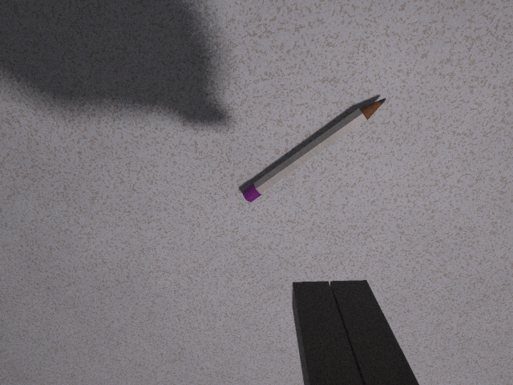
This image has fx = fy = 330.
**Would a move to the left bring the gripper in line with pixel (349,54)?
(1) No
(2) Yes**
1

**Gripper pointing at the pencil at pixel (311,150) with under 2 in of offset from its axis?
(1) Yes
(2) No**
1

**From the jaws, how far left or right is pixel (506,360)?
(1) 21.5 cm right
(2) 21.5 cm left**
1

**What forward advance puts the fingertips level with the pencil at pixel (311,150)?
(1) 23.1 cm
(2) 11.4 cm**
2

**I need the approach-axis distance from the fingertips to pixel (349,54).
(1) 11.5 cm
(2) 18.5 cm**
1

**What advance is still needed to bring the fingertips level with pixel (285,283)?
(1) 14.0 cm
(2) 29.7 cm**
1

